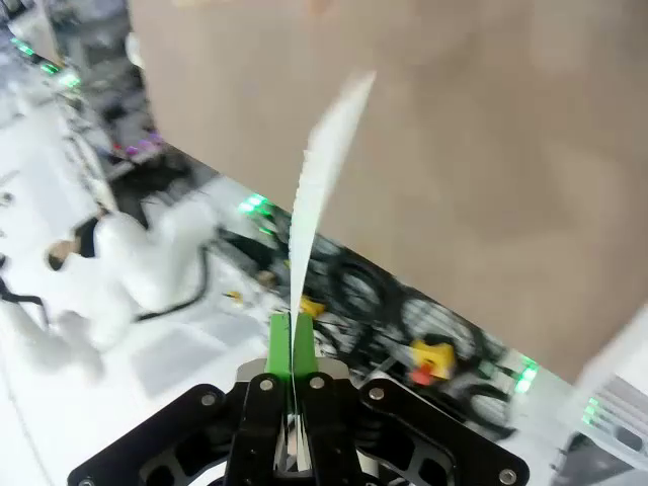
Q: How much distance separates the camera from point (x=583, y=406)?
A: Approximately 29.9 cm
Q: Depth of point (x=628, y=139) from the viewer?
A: Approximately 19.3 cm
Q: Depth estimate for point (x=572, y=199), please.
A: Approximately 25.6 cm
